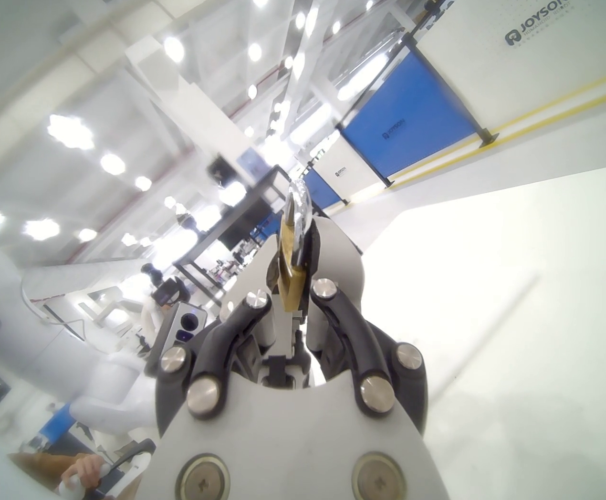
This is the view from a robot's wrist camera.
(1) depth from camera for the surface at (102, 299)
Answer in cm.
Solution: The surface at (102, 299) sits about 534.1 cm away.
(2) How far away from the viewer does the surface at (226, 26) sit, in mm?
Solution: Looks like 3056 mm.
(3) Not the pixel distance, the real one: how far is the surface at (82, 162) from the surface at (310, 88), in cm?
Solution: I get 488.7 cm.
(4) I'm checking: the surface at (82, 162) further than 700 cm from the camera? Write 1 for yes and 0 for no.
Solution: 0
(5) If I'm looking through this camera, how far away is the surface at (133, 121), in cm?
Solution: 334.8 cm from the camera.
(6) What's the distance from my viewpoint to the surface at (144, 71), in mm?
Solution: Maybe 2296 mm.
